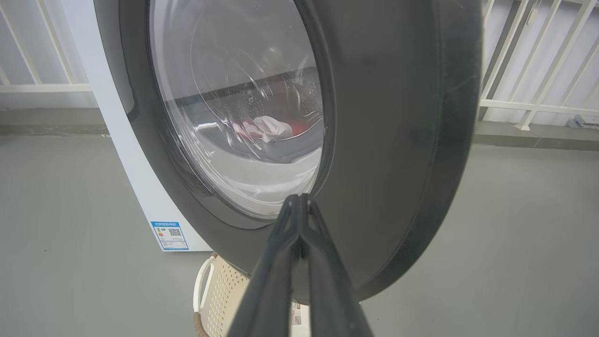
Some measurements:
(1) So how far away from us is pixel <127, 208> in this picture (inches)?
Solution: That's 31.3 inches.
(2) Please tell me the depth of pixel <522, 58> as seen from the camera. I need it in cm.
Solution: About 131.3 centimetres from the camera.
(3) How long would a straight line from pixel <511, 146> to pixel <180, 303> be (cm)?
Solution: 192.9 centimetres
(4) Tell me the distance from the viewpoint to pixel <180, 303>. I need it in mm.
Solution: Around 542 millimetres.
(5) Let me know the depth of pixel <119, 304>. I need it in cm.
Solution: Estimated at 52.8 centimetres.
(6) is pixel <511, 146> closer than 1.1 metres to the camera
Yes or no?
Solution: no
